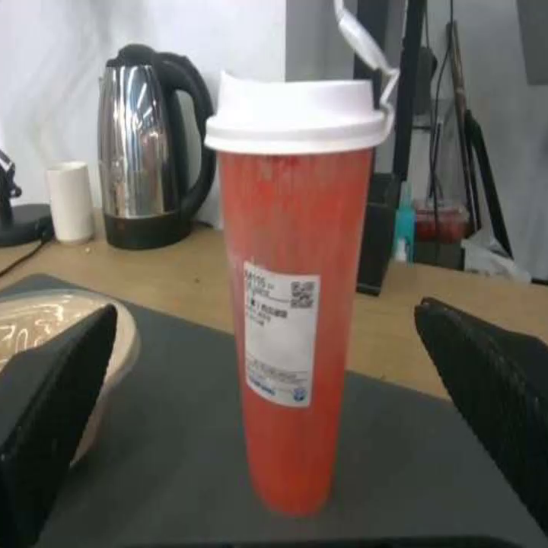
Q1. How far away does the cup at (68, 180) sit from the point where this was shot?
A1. ~61.1 cm

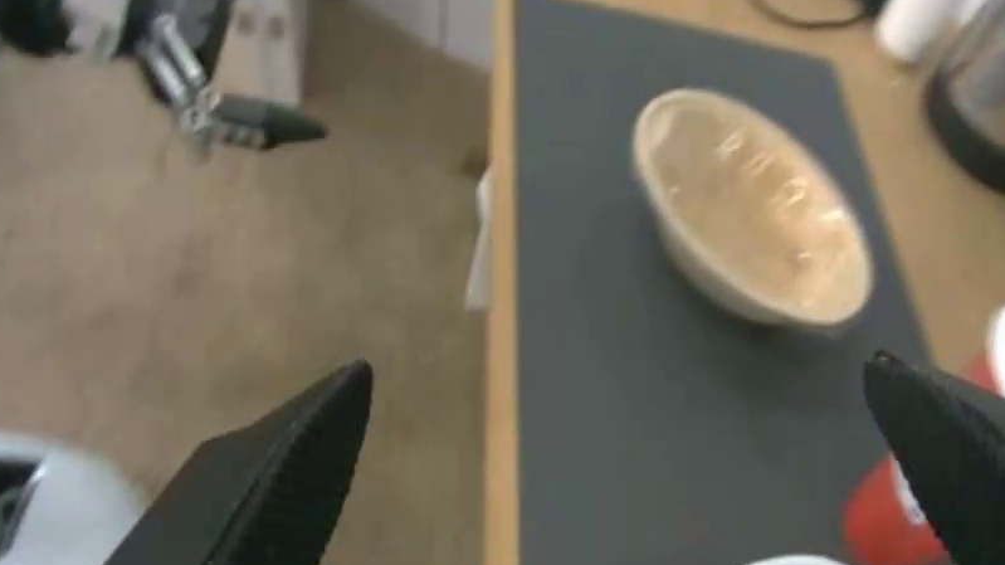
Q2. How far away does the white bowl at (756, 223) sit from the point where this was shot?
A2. ~55.2 cm

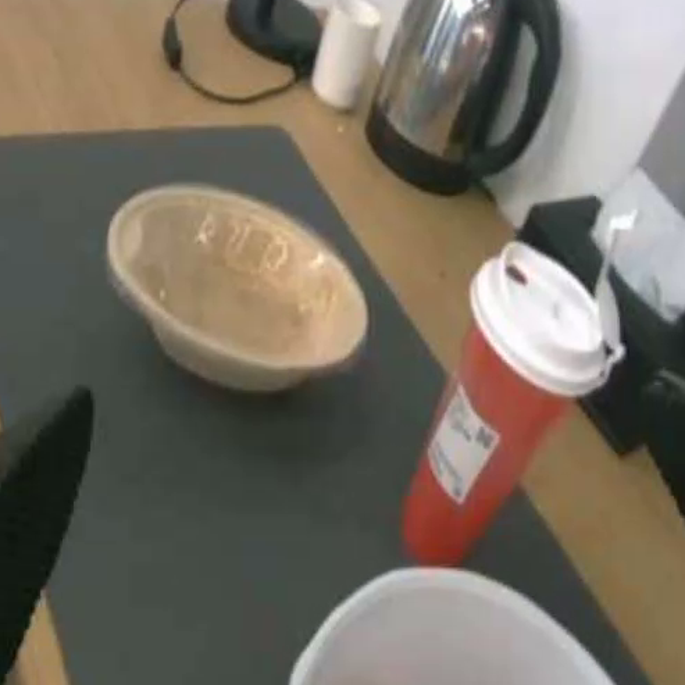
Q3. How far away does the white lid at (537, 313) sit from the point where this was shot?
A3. ~41.1 cm

